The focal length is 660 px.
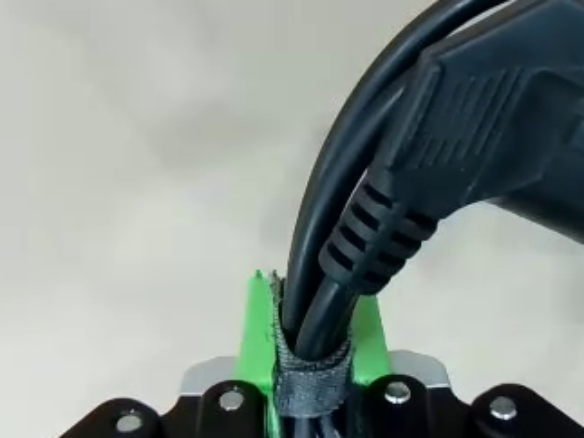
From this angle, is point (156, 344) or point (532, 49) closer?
point (532, 49)

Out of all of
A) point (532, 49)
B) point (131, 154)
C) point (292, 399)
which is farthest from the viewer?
point (131, 154)

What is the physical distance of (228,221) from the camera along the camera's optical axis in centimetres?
22.3

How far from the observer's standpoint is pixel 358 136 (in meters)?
0.118

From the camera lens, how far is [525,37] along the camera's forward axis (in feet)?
0.330

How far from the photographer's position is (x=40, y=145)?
0.207m

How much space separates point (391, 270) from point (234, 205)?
0.354 ft

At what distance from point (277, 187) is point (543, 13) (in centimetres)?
12.9

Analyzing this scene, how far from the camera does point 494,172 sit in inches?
4.30

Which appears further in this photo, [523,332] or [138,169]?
[523,332]

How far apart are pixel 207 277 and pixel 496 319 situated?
4.47 inches

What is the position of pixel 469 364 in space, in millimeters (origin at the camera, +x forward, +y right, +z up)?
(262, 73, -61)

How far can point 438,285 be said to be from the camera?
24.0 cm

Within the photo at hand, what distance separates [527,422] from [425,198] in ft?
0.138

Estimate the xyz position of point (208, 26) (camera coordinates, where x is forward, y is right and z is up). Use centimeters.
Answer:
(18.8, -2.5, 5.7)

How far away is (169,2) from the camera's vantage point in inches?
7.23

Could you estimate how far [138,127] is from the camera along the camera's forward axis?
20.5 cm

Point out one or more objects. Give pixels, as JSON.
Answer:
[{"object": "coiled black cable", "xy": [534, 113]}]
